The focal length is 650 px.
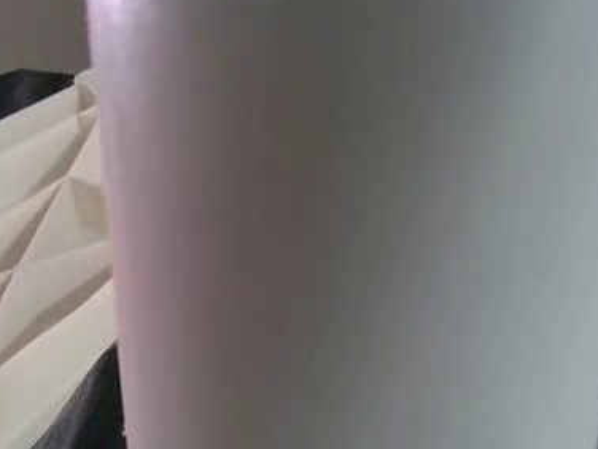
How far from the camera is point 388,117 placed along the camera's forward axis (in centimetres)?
4.4

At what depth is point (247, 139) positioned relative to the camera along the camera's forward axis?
1.79 inches

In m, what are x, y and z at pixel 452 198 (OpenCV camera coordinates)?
(0.011, -0.002, 0.046)

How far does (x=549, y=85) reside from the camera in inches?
1.77

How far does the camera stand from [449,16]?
0.138 ft

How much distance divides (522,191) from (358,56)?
15 mm

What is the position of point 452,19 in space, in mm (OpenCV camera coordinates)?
(10, -13, 42)

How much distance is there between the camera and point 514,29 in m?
0.043

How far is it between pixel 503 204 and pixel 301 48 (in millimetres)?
18

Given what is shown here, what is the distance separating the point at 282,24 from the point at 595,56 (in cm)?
2.2

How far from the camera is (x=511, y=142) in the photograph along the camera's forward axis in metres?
0.045

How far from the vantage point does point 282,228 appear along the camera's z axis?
1.83 inches

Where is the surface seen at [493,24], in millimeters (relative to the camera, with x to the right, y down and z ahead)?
(12, -13, 43)

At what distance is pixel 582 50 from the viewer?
0.045 meters

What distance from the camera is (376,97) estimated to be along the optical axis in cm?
4.3
